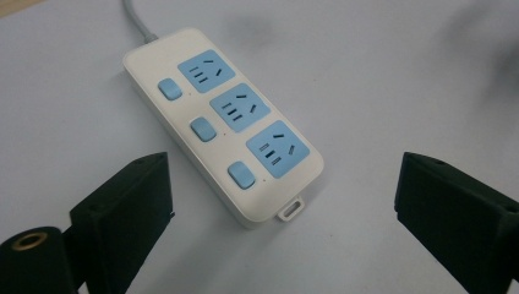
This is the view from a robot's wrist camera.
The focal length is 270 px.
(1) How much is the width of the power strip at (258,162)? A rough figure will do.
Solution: Around 0.07 m.
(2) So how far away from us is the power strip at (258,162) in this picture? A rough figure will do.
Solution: Around 0.18 m.
